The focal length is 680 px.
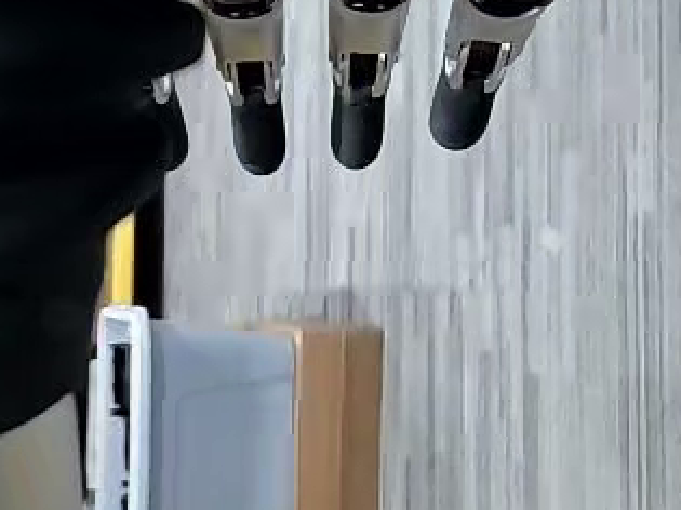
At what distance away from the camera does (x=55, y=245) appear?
0.063 metres

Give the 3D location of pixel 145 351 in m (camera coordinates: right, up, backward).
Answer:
(-0.256, -0.126, -0.891)

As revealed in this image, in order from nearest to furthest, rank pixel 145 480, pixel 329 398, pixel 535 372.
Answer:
pixel 535 372
pixel 145 480
pixel 329 398

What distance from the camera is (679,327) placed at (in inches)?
24.22

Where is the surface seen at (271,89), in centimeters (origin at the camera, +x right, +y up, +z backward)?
(-1.6, 3.9, -16.2)

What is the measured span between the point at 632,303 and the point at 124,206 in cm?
66.1

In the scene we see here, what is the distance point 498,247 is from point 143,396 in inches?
19.28

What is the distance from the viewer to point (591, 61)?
2.264 feet

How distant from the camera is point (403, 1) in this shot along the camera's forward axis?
0.444ft

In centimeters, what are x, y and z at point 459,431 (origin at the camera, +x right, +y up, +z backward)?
(15.1, -22.4, -86.8)

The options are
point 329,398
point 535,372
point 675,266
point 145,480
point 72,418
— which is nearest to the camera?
point 72,418

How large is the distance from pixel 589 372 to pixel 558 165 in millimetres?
218

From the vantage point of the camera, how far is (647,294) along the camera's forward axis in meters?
0.643

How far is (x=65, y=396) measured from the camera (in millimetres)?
73

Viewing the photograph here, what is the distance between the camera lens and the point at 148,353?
89.2 cm

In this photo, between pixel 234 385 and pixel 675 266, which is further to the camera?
pixel 234 385

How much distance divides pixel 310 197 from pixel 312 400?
380 mm

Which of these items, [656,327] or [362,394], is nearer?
[656,327]

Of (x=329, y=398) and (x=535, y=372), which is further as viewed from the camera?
(x=329, y=398)

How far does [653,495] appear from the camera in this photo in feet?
2.099

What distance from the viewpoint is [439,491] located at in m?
0.903

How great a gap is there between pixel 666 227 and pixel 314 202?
66.3cm

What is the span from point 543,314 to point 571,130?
198mm
